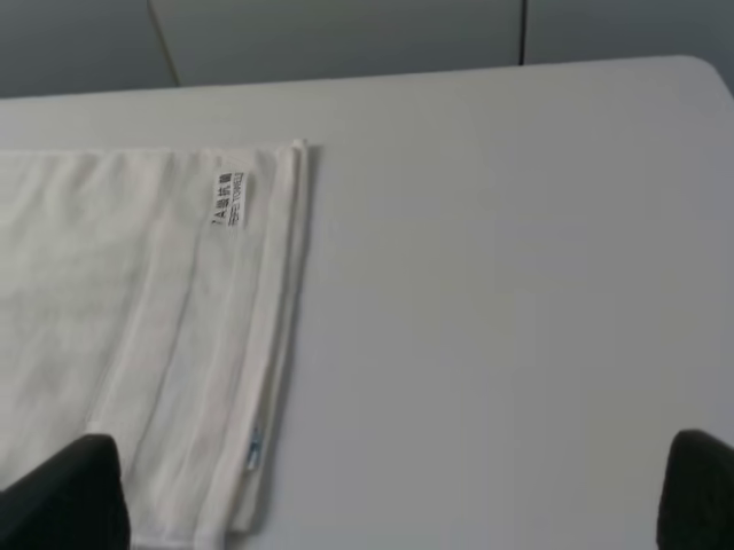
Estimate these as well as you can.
(1) Next, the distance between the spot at pixel (348, 347) and the spot at pixel (379, 293). Use inches. Answer in JSON.
Solution: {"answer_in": 2}
(2) The spot at pixel (328, 447) further away than the spot at pixel (102, 316)? Answer in JSON.
Solution: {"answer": false}
(3) Estimate the distance between the camera and the spot at pixel (192, 65). Use inches. Answer in JSON.
Solution: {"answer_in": 33}
(4) What is the depth value of the spot at pixel (47, 222)? Use inches. Answer in JSON.
Solution: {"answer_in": 21}
